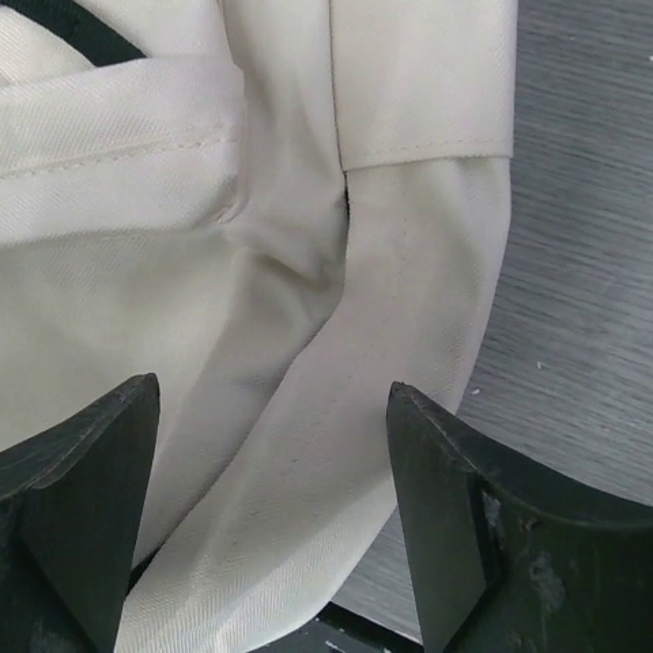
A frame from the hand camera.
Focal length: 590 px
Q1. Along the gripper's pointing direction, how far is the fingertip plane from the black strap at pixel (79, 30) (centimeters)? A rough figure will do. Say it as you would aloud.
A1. Seven centimetres

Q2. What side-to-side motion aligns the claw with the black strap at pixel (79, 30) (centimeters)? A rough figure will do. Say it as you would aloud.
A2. Left: five centimetres

